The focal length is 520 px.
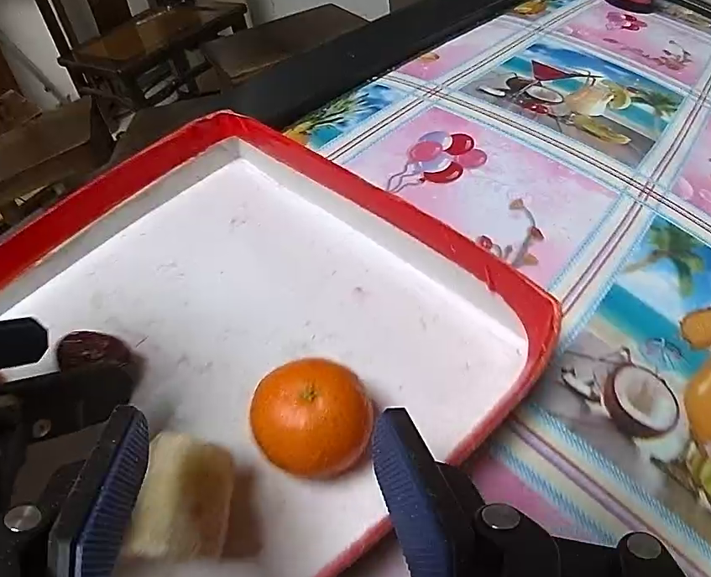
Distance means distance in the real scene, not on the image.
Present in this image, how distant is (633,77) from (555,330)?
0.27 meters

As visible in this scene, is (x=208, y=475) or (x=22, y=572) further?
(x=208, y=475)

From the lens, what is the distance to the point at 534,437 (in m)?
0.17

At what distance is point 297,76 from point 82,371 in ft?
0.89

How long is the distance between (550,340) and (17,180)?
106.1 cm

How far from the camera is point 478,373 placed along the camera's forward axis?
0.18 metres

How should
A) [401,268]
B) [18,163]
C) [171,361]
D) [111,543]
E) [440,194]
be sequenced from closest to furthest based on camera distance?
[111,543]
[171,361]
[401,268]
[440,194]
[18,163]

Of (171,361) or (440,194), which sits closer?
(171,361)

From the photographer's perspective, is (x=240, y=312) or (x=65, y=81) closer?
(x=240, y=312)

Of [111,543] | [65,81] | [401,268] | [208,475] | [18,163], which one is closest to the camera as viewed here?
[111,543]

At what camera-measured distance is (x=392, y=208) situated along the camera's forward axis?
0.20 m

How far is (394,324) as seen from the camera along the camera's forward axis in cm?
19.6

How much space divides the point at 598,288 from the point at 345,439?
0.13m

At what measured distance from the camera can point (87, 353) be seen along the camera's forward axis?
174 millimetres

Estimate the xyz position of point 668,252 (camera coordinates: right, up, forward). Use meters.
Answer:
(0.149, 0.016, 0.211)

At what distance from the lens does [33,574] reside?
56mm

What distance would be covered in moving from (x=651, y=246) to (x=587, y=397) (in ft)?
0.30

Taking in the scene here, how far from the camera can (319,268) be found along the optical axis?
0.22 m

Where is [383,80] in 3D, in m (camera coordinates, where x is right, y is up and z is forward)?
(0.022, 0.138, 0.327)

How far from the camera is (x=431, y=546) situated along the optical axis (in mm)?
77

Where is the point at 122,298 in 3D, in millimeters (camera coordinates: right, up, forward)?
(-104, -5, 215)

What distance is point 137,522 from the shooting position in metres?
0.12

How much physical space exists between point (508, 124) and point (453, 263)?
0.14 metres
